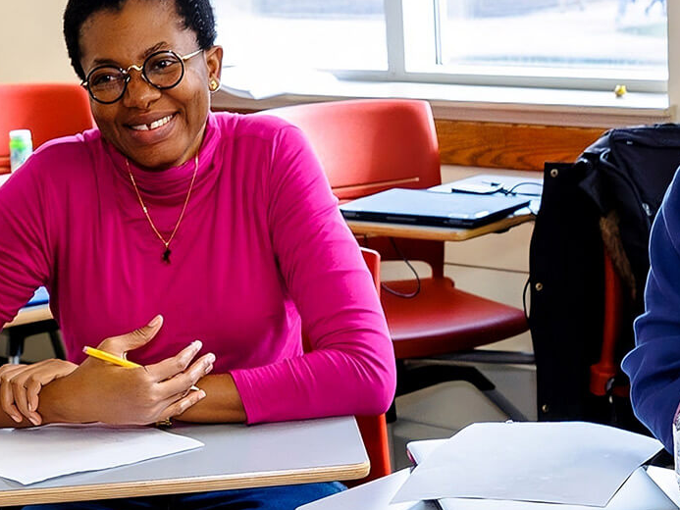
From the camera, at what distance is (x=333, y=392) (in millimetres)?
2066

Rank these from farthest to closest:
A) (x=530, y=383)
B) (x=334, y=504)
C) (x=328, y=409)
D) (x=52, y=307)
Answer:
(x=530, y=383) > (x=52, y=307) > (x=328, y=409) > (x=334, y=504)

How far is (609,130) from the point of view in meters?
3.26

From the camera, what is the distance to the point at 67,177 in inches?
92.0

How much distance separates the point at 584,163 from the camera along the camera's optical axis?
292cm

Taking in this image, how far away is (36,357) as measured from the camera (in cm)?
492

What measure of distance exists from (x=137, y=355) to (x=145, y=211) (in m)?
0.20

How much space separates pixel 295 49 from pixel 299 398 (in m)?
2.86

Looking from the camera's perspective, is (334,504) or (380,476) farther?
(380,476)

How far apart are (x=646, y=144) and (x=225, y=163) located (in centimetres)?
91

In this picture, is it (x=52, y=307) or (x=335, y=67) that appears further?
(x=335, y=67)

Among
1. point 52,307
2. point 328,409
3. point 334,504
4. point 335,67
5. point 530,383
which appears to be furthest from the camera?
point 335,67

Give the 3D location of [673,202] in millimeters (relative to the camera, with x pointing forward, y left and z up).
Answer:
(1971, -414, 65)

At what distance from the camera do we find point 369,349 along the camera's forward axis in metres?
2.14

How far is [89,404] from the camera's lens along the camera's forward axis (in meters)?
2.01

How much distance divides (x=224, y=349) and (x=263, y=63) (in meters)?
2.63

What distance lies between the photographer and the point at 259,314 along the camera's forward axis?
2.30 meters

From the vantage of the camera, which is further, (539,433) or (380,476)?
(380,476)

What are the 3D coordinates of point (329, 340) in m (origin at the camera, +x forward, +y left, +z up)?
(2.18, 0.01, -0.12)

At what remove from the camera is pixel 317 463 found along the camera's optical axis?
6.11ft

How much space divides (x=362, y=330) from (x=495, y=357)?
1558 millimetres

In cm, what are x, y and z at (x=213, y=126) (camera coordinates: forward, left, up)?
(239, 18, 19)

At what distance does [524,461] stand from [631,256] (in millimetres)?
1259
